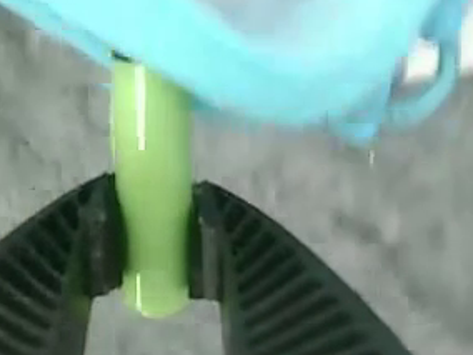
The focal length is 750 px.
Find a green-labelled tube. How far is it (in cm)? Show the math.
Location: (149, 112)
Endpoints: (117, 189), (190, 186)
Size in pixels = sqrt((190 - 117)^2 + (189 - 186)^2) = 73 px
Actual size ≈ 1.2 cm
Distance from the camera = focal length * actual size / size in pixels = 750 * 1.2 / 73 = 12.3 cm
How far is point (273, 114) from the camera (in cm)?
11.9
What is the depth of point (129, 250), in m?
0.13
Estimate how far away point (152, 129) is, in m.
0.12
